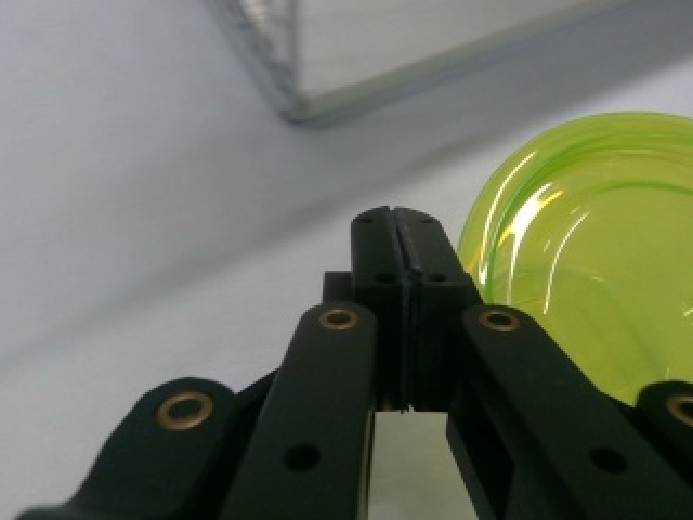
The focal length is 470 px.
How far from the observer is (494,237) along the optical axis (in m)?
0.161

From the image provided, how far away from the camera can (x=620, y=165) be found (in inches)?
6.81

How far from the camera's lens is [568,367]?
66mm

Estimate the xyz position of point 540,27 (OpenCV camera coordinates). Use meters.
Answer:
(0.089, -0.107, 0.211)

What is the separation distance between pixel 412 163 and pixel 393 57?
0.043 meters

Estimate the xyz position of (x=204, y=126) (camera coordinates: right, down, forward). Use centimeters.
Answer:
(-5.3, -5.0, 17.6)

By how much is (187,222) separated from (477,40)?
139 millimetres

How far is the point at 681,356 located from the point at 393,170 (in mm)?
120

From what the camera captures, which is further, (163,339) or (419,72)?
(419,72)

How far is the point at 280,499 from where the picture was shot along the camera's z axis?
0.047 meters

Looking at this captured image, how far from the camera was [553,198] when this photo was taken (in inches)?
6.67

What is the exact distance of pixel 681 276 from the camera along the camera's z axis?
0.166 metres

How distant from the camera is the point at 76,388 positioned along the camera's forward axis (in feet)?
0.437

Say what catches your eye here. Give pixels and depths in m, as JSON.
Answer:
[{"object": "green bowl", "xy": [661, 284], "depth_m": 0.165}]

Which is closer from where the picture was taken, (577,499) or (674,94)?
(577,499)

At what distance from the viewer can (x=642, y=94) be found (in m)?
0.212

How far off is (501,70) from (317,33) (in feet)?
0.276

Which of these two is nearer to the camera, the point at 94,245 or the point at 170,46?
the point at 94,245
